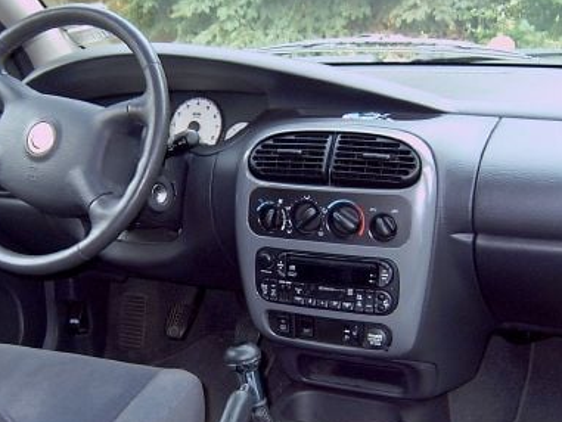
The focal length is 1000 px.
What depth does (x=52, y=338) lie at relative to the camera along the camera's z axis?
307cm

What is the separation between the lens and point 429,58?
2.49m

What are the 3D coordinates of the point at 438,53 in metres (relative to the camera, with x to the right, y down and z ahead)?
(0.38, -0.38, 2.45)

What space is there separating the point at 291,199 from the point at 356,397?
61cm

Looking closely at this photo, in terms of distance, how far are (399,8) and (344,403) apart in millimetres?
984

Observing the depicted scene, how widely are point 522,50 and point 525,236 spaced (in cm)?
48

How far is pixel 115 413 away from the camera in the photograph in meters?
1.85

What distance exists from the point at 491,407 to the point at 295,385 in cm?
53

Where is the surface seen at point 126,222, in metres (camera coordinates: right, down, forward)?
(-0.31, 0.02, 2.01)

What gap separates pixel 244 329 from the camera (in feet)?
9.65

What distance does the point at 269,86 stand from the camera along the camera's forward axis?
2379 mm

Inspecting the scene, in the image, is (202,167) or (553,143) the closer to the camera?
(553,143)

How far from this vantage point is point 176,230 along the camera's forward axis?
255 centimetres

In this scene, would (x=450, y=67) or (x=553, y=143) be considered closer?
(x=553, y=143)

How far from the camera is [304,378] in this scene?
99.6 inches

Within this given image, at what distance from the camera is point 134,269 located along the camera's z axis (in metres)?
2.71

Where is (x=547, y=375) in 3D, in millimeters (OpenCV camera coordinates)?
(705, 436, 2679)

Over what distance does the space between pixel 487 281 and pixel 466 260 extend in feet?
0.29

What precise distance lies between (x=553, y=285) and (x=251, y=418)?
0.74m

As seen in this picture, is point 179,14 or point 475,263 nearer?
point 475,263

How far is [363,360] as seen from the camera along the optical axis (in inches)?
92.5
